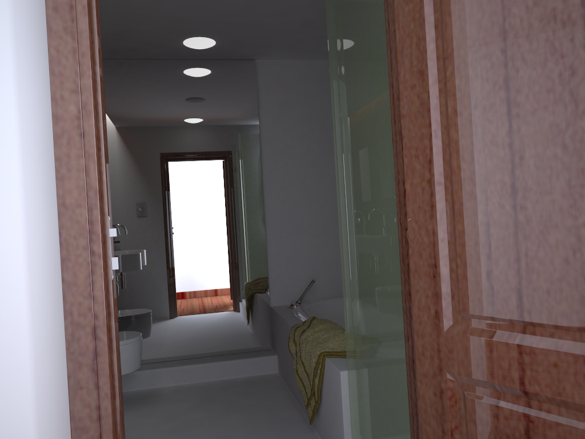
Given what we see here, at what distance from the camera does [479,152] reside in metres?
1.03

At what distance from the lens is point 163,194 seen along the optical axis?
3669 mm

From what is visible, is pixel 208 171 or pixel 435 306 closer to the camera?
pixel 435 306

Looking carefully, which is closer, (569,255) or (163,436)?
(569,255)

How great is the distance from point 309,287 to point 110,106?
1.92 m

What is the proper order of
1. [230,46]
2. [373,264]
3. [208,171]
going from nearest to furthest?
[373,264]
[230,46]
[208,171]

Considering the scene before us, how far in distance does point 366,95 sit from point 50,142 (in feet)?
3.60

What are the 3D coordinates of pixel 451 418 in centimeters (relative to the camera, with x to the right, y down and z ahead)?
(35, 44, 111)

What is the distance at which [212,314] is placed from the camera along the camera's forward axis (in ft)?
12.2

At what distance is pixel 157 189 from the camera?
3.66 meters

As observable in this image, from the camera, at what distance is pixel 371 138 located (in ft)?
5.82

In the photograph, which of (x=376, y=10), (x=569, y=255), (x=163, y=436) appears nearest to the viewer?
(x=569, y=255)

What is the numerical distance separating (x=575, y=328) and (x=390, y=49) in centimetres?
76

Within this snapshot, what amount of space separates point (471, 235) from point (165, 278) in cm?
294

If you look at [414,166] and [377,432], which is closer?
[414,166]

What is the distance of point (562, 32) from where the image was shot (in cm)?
89

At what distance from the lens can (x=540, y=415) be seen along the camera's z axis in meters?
0.95

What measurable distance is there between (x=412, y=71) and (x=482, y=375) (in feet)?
2.21

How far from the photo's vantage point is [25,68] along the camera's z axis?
107 cm

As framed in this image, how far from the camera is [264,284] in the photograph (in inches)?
150

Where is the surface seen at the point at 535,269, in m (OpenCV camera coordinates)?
(0.45, 0.09, 0.95)

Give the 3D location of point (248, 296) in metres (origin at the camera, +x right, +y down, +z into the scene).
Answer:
(-0.33, 0.58, 3.79)

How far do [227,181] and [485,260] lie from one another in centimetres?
290
